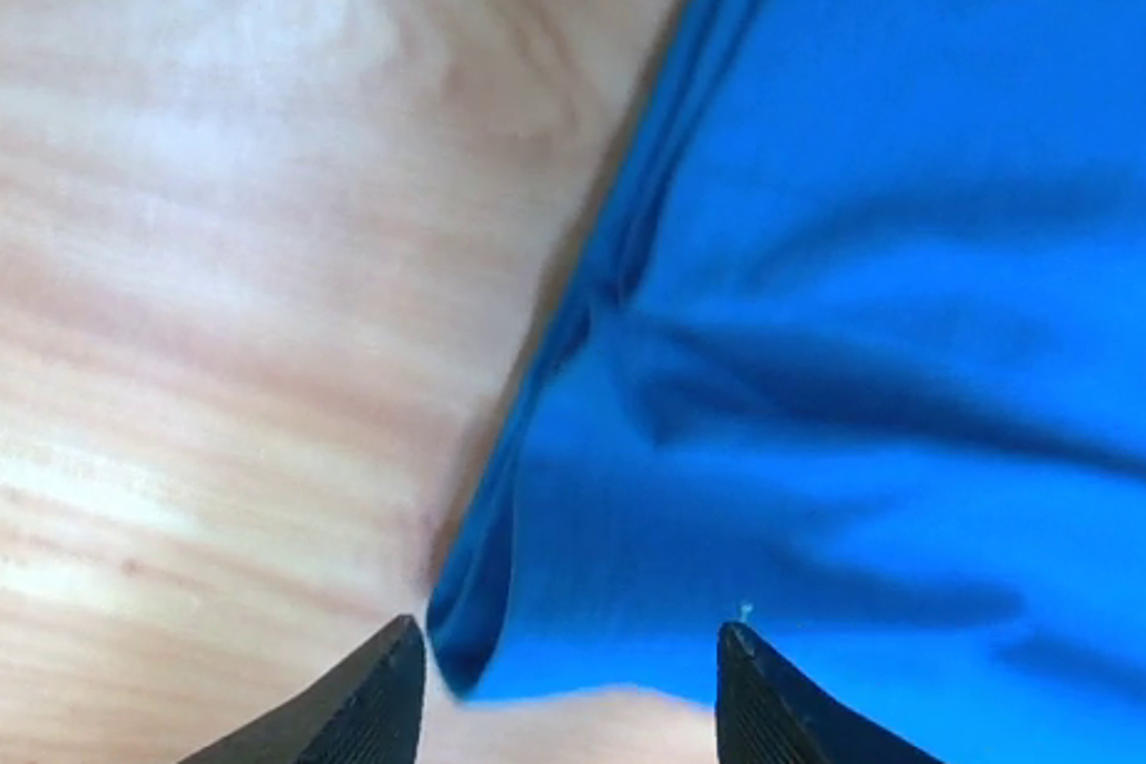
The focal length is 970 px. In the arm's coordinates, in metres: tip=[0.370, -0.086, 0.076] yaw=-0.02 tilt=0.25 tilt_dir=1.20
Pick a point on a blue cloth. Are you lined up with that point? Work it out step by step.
Blue cloth: at (941, 370)
Spot straight below the gripper: (545, 449)
Error right in the image ≈ 0.081 m
Error up in the image ≈ 0.014 m
Image right, in the arm's axes = (cos(yaw), sin(yaw)) = (cos(-0.02), sin(-0.02)) = (1.000, -0.020)
Image up, in the arm's axes = (-sin(yaw), cos(yaw)) = (0.020, 1.000)
Move = error right * image right + error up * image up = 0.081 * (1.000, -0.020) + 0.014 * (0.020, 1.000) = (0.081, 0.012) m
Goal = tip + move = (0.370, -0.086) + (0.081, 0.012) = (0.451, -0.074) m
Distance to move = sqrt(0.081^2 + 0.012^2) = 0.082 m
Lined up (within 0.02 m)? 0.082 >= 0.02, so no
